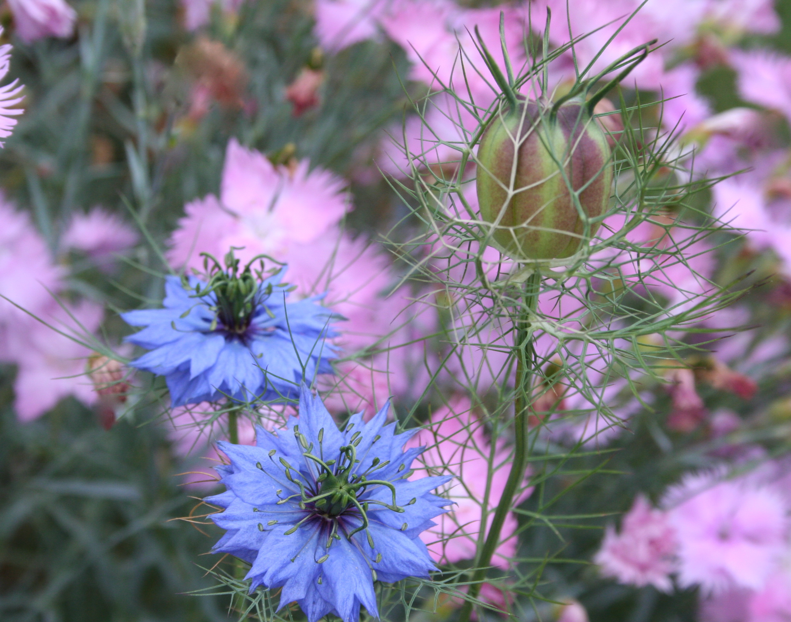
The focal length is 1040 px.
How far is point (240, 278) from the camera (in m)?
0.19
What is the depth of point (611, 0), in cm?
31.2
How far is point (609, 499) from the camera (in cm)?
32.1
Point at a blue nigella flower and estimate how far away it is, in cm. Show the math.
Location: (233, 336)
Opposite edges: (127, 336), (335, 335)
Span in the image = sqrt((335 - 127)**2 + (336 - 335)**2) = 208 px
Real span ~ 3.8 cm
Distance = focal length * real span / span in the image = 1040 * 3.8 / 208 = 19.0 cm
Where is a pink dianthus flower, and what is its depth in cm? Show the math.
Location: (467, 485)
Opposite edges: (452, 401), (492, 564)
Span in the image = sqrt((492 - 452)**2 + (564 - 401)**2) = 168 px
Real span ~ 3.6 cm
Distance = focal length * real span / span in the image = 1040 * 3.6 / 168 = 22.3 cm
